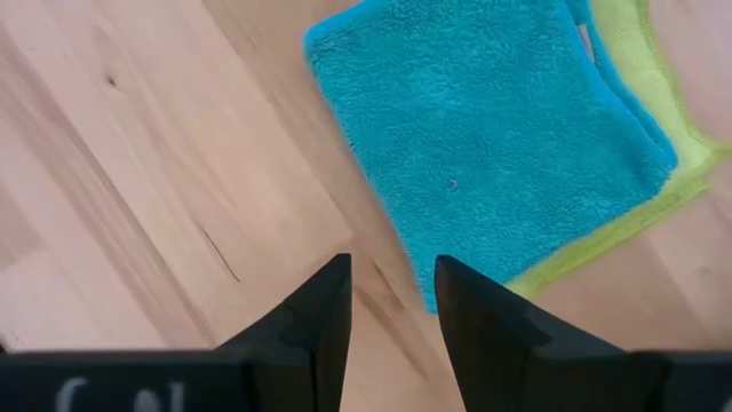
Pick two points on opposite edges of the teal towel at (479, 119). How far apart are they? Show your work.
Physical size ~ 12.5 cm
Edges: (366, 175), (592, 65)
Size in the image = sqrt((592 - 366)**2 + (175 - 65)**2) = 251 px
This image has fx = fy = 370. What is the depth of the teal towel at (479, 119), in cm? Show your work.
Distance from the camera = focal length * physical size / size in the image = 370 * 12.5 / 251 = 18.4 cm
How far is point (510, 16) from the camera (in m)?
0.18
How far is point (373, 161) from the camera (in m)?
0.19
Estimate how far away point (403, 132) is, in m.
0.18
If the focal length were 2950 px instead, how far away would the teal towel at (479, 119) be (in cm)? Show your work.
Distance from the camera = focal length * physical size / size in the image = 2950 * 12.5 / 251 = 146.9 cm
